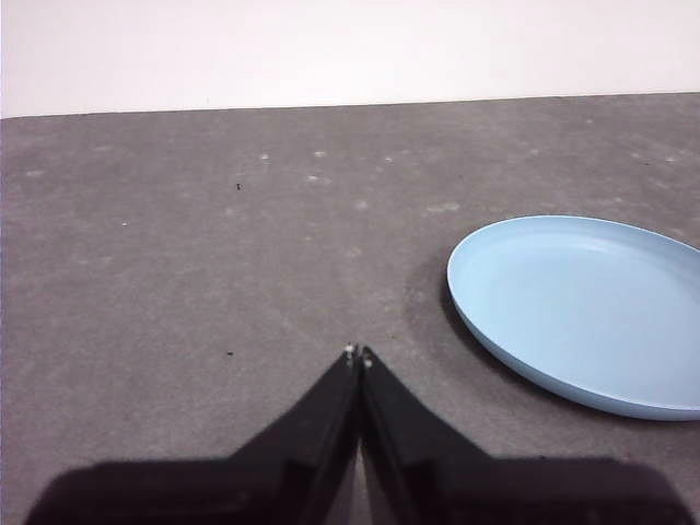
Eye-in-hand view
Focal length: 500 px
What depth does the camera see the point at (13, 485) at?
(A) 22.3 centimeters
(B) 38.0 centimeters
A
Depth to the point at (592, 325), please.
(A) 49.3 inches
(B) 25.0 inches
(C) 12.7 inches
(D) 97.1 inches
C
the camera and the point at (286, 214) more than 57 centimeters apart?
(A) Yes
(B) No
B
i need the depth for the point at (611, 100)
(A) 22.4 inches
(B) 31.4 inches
B
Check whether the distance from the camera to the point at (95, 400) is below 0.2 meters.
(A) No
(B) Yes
A
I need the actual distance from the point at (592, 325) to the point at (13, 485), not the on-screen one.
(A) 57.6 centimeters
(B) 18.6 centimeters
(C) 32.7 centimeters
C
